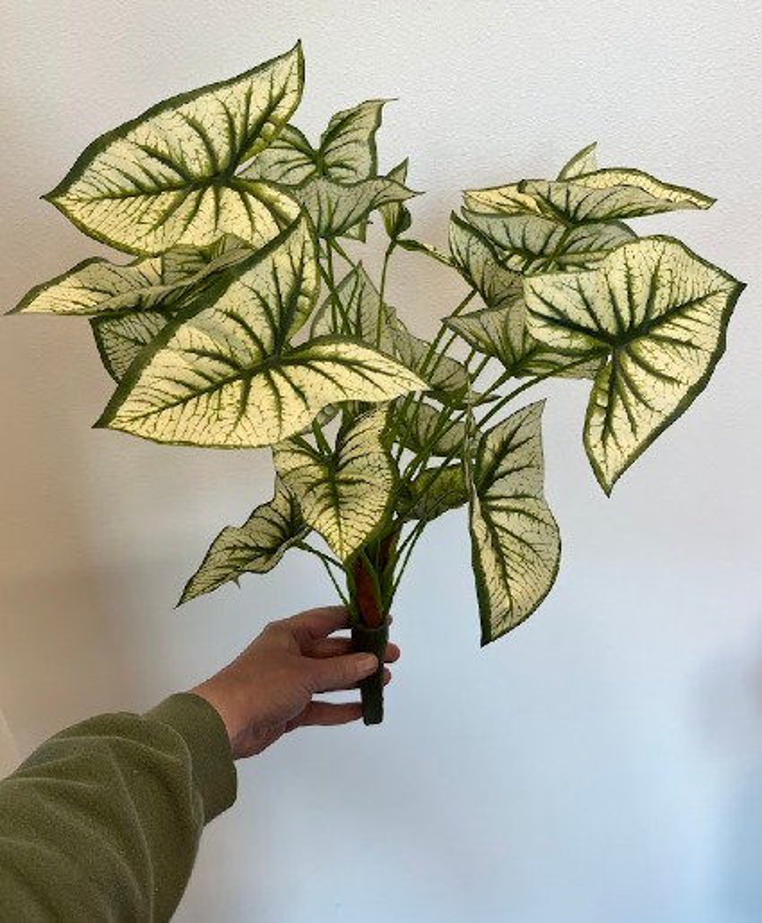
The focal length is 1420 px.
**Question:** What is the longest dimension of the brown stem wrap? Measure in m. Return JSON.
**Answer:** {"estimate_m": 0.074}

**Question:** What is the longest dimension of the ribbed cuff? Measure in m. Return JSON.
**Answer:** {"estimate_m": 0.092}

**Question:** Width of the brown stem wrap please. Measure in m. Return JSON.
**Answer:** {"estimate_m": 0.019}

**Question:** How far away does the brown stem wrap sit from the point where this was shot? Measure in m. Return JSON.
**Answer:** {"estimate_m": 1.125}

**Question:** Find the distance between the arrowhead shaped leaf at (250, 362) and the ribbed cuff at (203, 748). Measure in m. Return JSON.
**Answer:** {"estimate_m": 0.357}

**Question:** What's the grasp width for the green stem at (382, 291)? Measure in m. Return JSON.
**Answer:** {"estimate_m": 0.004}

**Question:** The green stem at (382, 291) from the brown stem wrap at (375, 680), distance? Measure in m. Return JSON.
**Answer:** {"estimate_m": 0.312}

